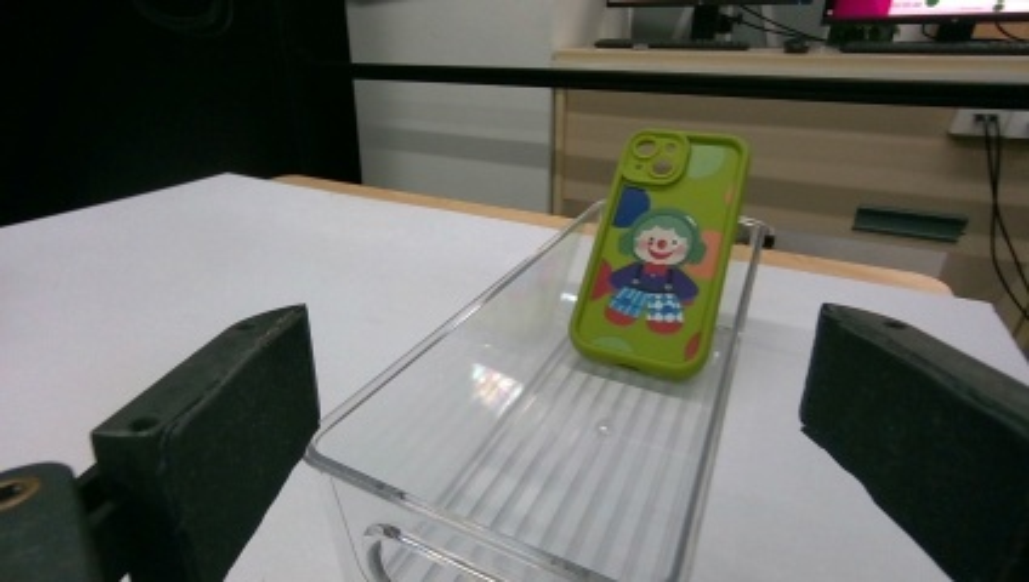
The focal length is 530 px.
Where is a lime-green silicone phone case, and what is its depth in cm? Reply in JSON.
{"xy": [644, 316], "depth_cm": 29.3}
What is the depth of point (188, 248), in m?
0.461
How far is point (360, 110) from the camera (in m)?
1.841
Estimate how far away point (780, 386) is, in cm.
28.3
